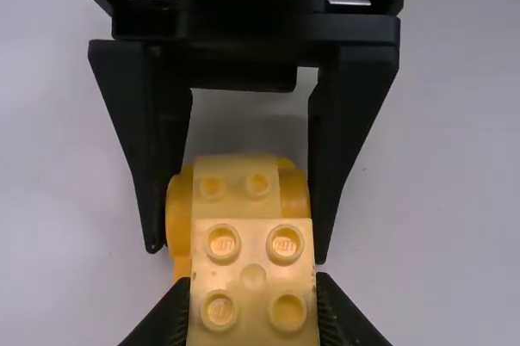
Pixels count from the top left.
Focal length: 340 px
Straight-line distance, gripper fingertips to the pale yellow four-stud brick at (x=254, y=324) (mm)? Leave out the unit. 13
